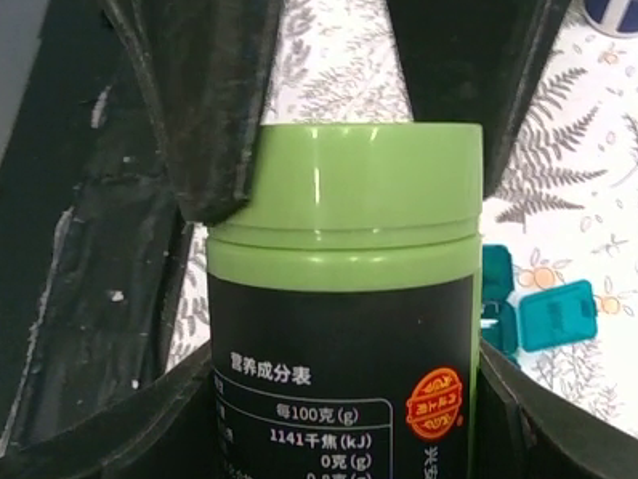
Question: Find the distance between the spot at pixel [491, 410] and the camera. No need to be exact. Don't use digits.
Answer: Eleven centimetres.

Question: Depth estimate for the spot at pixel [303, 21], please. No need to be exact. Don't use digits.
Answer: Forty-two centimetres.

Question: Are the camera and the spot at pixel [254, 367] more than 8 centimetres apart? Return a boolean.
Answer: True

